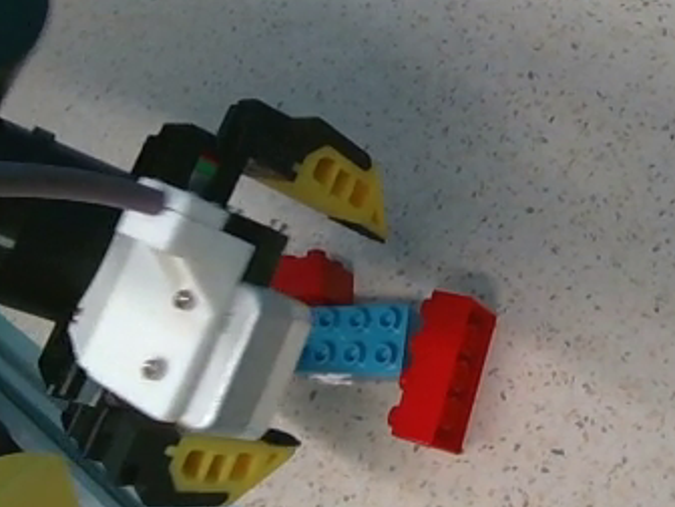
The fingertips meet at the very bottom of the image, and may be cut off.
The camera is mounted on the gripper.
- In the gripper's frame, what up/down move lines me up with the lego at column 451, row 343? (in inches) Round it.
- down: 5 inches
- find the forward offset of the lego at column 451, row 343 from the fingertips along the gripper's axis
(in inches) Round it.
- ~8 inches
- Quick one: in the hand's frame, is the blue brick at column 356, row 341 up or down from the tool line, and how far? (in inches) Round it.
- down: 6 inches
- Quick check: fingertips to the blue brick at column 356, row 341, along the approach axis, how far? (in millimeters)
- ~226 millimeters
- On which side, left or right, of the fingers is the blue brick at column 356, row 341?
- left
